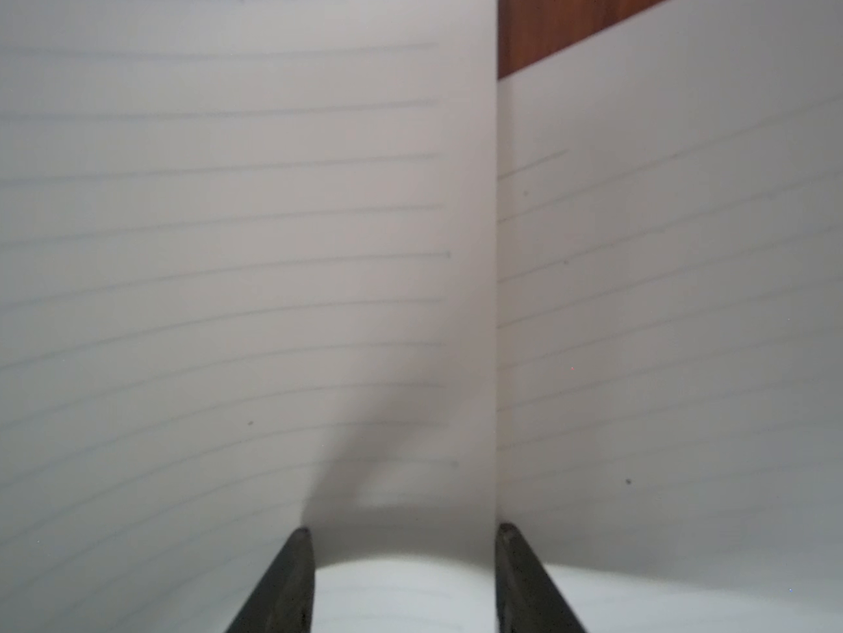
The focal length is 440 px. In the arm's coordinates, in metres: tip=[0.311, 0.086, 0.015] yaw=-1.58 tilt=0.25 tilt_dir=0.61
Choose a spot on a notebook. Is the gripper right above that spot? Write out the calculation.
Notebook: pixel (188, 312)
Going straight down, the gripper lands at: (417, 544)
Gap right in the image ≈ -0.043 m
Gap up in the image ≈ 0.051 m
Image right, in the arm's axes = (cos(yaw), sin(yaw)) = (cos(-1.58), sin(-1.58)) = (-0.009, -1.000)
Image up, in the arm's axes = (-sin(yaw), cos(yaw)) = (1.000, -0.009)
Move = gap right * image right + gap up * image up = -0.043 * (-0.009, -1.000) + 0.051 * (1.000, -0.009) = (0.051, 0.043) m
Target = tip + move = (0.311, 0.086) + (0.051, 0.043) = (0.362, 0.129) m
Length of the move = sqrt(0.051^2 + 0.043^2) = 0.067 m
Lined up (within 0.02 m)? 0.067 >= 0.02, so no
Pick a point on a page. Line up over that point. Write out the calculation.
Page: pixel (777, 163)
Going straight down, the gripper lands at: (417, 544)
Gap right in the image ≈ 0.057 m
Gap up in the image ≈ 0.077 m
Image right, in the arm's axes = (cos(yaw), sin(yaw)) = (cos(-1.58), sin(-1.58)) = (-0.009, -1.000)
Image up, in the arm's axes = (-sin(yaw), cos(yaw)) = (1.000, -0.009)
Move = gap right * image right + gap up * image up = 0.057 * (-0.009, -1.000) + 0.077 * (1.000, -0.009) = (0.076, -0.058) m
Target = tip + move = (0.311, 0.086) + (0.076, -0.058) = (0.387, 0.028) m
Length of the move = sqrt(0.076^2 + (-0.058)^2) = 0.096 m
Lined up to begin with (within 0.02 m)? 0.096 >= 0.02, so no
